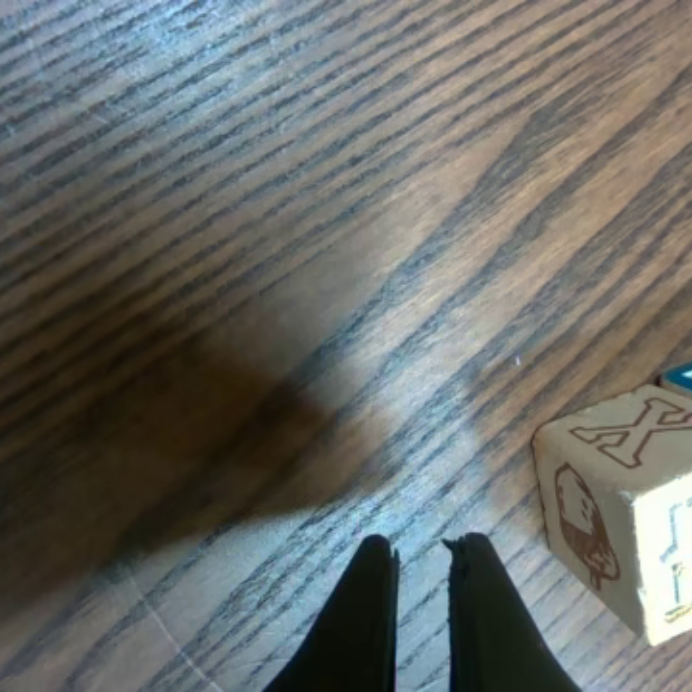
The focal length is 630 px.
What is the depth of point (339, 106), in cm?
9.4
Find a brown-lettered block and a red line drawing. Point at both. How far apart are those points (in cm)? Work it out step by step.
Brown-lettered block: pixel (654, 462), depth ≈ 10.1 cm
Red line drawing: pixel (581, 525), depth ≈ 11.1 cm
Gap in the image plane ≈ 1.6 cm
Depth gap = 11.1 - 10.1 = 1.0 cm
Straight-line distance = √(gap in the image plane² + depth gap²) = √(1.6² + 1.0²) = 1.9 cm
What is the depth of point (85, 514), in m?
0.095
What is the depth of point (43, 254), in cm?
8.5
